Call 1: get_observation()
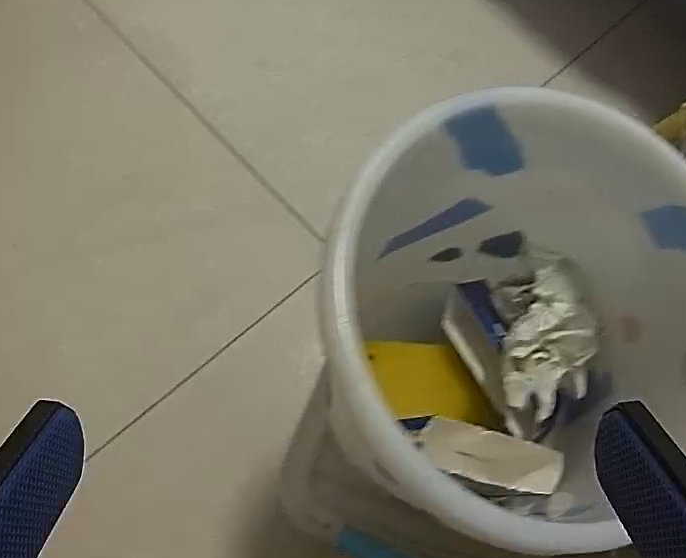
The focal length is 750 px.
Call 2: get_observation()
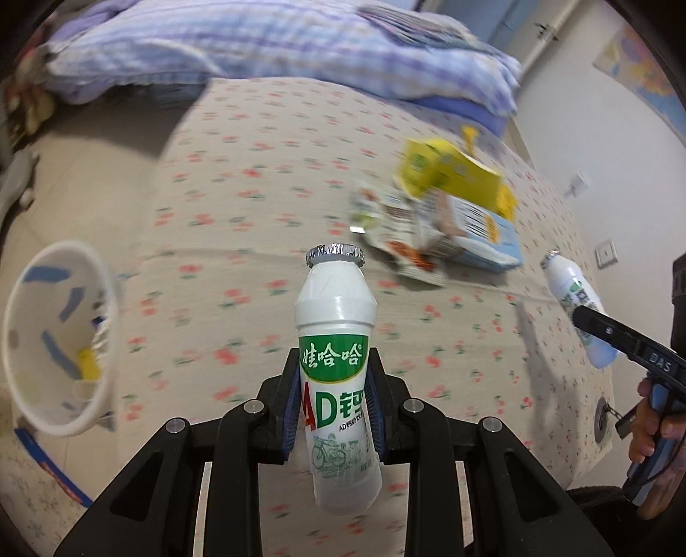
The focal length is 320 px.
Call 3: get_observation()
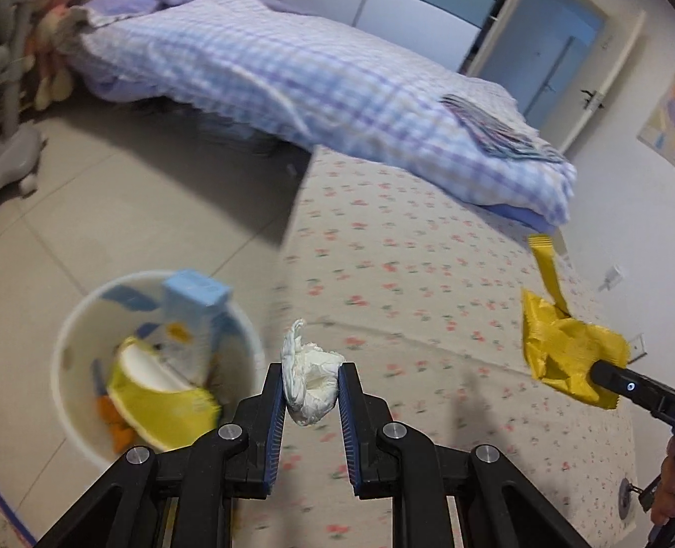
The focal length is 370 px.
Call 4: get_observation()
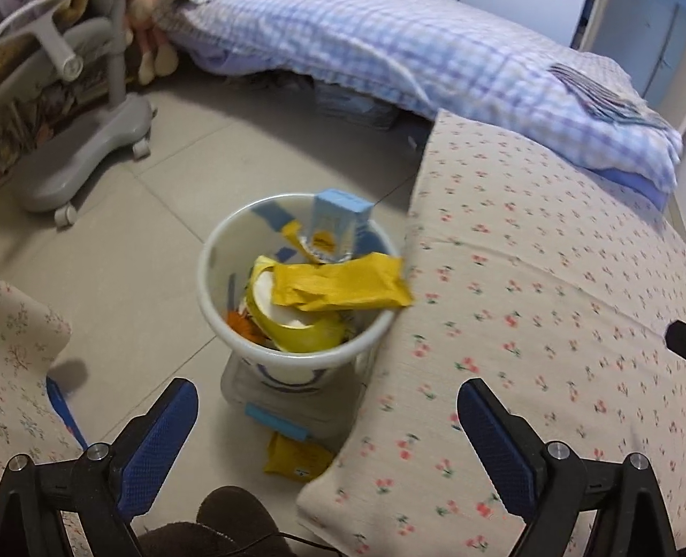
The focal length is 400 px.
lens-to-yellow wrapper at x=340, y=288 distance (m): 0.283
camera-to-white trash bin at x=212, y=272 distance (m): 0.292
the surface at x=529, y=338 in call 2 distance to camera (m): 0.229
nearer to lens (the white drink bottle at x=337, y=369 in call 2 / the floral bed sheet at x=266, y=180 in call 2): white drink bottle
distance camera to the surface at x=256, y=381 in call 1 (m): 0.500
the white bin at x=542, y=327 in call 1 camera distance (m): 0.304
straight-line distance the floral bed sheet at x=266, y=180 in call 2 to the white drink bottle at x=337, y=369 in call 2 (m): 0.189
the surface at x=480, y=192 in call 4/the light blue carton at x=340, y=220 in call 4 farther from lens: surface at x=480, y=192 in call 4
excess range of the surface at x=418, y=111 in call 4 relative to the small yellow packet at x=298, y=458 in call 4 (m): 0.210
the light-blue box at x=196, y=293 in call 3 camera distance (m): 0.220
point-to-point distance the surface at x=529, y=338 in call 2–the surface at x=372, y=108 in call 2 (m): 0.353
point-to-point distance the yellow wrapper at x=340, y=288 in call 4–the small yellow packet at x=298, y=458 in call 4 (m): 0.302
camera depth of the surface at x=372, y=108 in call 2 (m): 0.302
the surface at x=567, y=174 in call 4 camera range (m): 0.424
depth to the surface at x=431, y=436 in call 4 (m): 0.204
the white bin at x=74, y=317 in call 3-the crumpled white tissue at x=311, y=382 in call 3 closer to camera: crumpled white tissue
